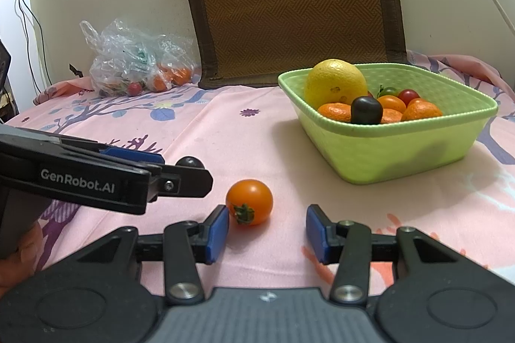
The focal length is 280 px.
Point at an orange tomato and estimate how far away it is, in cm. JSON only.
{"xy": [249, 201], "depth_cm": 15.5}
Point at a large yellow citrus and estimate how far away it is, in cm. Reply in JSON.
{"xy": [334, 83], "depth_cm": 24.2}
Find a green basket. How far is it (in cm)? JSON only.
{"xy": [385, 149], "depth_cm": 16.1}
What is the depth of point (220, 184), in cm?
20.9
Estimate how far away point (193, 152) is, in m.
0.258
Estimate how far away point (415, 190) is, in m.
0.174
